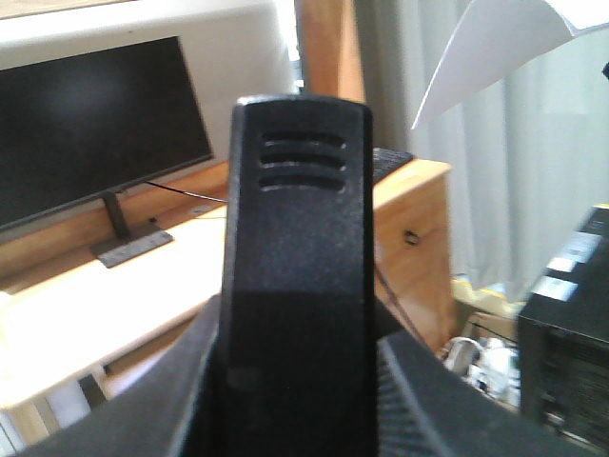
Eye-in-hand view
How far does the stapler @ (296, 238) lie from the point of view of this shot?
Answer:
10.1 cm
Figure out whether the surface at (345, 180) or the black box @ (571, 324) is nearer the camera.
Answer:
the surface at (345, 180)
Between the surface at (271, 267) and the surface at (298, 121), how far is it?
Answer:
3.5 cm
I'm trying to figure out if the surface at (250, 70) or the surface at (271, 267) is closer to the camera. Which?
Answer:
the surface at (271, 267)
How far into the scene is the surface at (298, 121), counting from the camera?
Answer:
11.0 cm
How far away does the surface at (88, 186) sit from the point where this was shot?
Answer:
109.1 cm
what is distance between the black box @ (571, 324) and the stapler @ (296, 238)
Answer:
92.8 cm
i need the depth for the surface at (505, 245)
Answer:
172.5 cm
